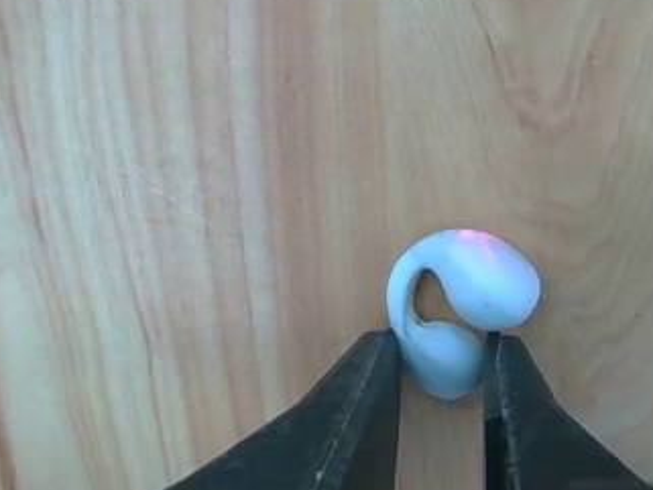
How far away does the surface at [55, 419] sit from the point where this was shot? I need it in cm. 16.4
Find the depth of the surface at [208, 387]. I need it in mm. 158
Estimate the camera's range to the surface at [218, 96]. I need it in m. 0.144
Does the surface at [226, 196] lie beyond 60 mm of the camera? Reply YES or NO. YES
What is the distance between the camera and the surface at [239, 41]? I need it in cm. 14.2
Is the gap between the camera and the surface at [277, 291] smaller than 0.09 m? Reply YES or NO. NO
